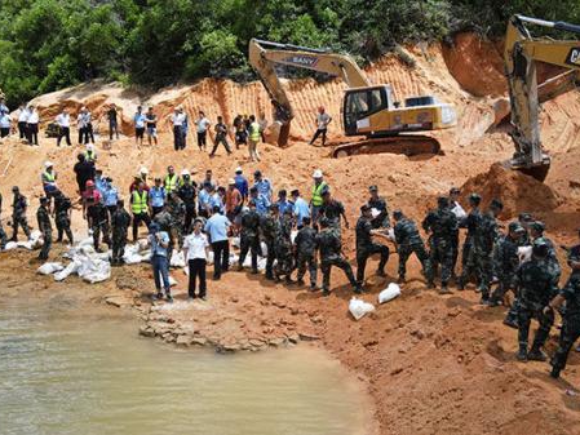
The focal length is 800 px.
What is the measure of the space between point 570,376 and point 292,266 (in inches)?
270

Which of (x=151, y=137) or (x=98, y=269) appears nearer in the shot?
(x=98, y=269)

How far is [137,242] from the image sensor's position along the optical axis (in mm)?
18375

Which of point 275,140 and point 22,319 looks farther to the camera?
point 275,140

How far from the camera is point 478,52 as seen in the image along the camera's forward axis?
106 feet

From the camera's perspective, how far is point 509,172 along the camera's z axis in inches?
676

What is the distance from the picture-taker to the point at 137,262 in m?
17.2

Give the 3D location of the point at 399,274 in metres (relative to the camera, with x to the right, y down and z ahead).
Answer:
(1.93, 1.00, 14.10)

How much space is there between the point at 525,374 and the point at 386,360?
276 centimetres

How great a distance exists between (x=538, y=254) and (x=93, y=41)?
2506 centimetres

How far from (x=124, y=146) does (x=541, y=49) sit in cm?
1299

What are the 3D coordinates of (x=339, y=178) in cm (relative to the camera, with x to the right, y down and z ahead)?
(131, -103, 2129)

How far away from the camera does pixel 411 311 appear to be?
12.8 meters

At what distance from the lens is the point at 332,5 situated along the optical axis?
32612mm

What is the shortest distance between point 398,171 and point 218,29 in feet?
41.4

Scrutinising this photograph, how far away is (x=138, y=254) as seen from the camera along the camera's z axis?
1752cm

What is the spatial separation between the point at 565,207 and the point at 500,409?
8.18 m

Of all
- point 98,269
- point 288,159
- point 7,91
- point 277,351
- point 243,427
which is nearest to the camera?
point 243,427

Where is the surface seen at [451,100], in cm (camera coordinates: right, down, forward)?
(596, -434, 2960)

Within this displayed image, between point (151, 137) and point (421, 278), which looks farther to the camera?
point (151, 137)

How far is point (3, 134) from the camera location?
26.5 meters

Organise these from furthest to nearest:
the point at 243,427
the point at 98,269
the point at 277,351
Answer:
the point at 98,269 → the point at 277,351 → the point at 243,427

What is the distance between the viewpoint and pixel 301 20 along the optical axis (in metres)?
30.6
